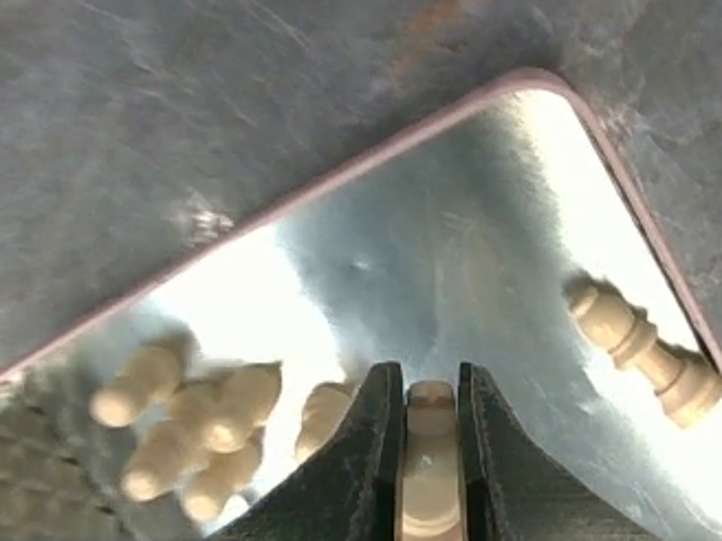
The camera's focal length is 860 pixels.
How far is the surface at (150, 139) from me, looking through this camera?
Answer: 23.1 centimetres.
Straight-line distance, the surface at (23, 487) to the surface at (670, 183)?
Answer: 18.3 centimetres.
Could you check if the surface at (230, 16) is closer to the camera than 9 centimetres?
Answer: No.
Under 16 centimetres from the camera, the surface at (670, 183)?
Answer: No.
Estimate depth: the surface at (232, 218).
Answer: 23.3 centimetres.
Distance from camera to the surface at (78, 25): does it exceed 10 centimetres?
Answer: Yes.
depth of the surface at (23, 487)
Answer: 22.9 centimetres.
